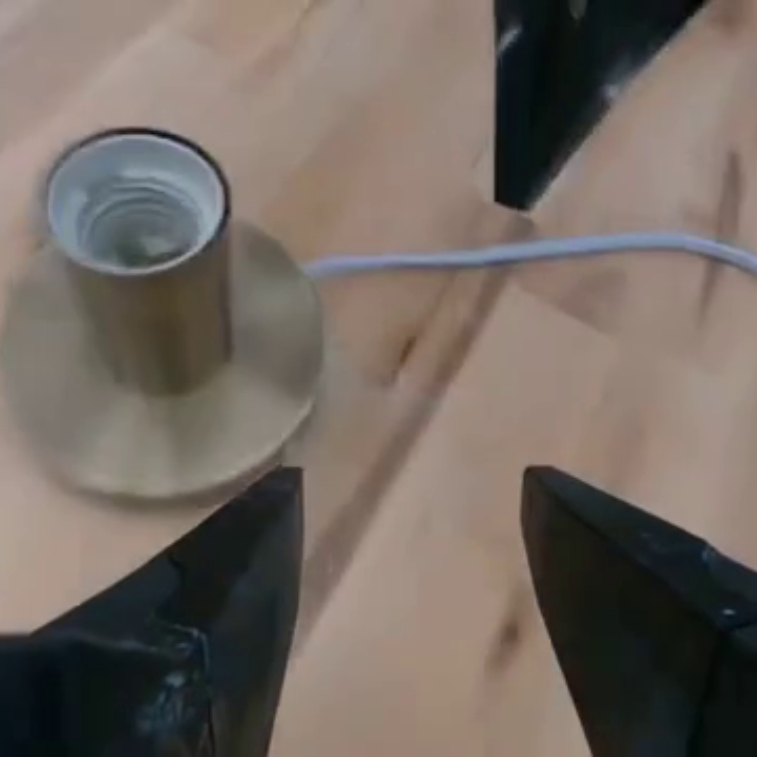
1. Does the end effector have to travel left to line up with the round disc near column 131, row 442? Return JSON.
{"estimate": true}
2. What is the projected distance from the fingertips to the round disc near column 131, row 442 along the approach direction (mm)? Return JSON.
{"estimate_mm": 90}
